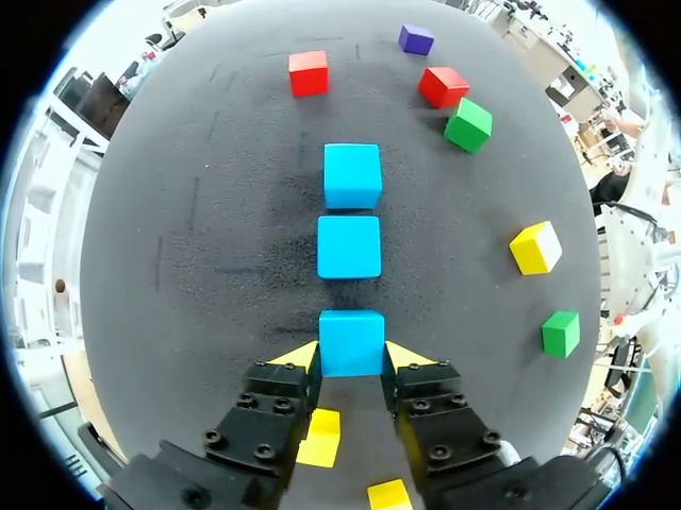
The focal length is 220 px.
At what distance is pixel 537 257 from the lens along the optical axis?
0.121 meters

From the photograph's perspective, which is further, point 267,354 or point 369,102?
point 369,102

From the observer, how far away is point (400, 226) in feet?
0.463

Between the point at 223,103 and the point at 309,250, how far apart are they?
6.58 inches

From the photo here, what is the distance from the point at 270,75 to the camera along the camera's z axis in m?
0.151

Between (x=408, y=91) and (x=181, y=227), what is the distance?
0.222 meters

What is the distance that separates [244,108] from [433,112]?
6.51 inches

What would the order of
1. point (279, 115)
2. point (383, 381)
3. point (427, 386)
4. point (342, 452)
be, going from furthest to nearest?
point (279, 115) → point (342, 452) → point (383, 381) → point (427, 386)

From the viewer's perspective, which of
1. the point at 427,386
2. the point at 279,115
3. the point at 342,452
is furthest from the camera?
the point at 279,115

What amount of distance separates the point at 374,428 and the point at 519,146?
0.290 m

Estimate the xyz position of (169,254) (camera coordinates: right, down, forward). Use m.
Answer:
(-0.135, -0.004, 0.127)

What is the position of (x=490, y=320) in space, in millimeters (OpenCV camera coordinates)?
(103, 44, 139)

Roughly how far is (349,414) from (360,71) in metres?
0.286

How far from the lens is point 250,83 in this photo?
0.489 feet

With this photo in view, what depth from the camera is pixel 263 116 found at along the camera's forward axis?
0.145 m

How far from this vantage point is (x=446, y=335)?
13.5 centimetres

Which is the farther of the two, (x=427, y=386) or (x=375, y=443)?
(x=375, y=443)

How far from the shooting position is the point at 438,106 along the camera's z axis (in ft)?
0.503

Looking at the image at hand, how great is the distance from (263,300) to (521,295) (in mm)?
194

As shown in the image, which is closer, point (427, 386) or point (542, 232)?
point (427, 386)

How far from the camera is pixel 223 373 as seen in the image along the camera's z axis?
0.121 m

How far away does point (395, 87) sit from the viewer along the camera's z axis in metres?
0.157

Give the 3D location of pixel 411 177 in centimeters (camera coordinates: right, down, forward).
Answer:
(4.2, -5.8, 14.6)
